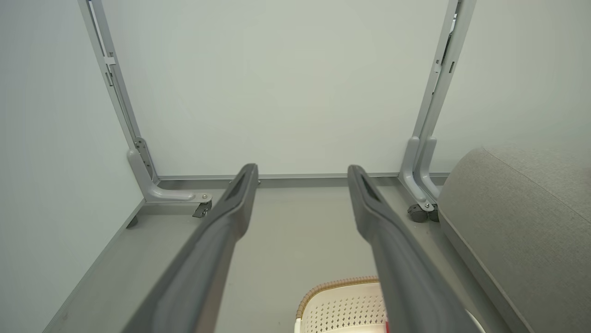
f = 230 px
how far apart pixel column 284, row 265 and pixel column 272, row 18
[cm]
68.0 cm
Which of pixel column 273, row 131 or pixel column 187, row 54 is the shorter distance from the camera?
pixel column 187, row 54
Please give distance of pixel column 258, row 52 from pixel column 273, row 131. [cm]
25.0 cm
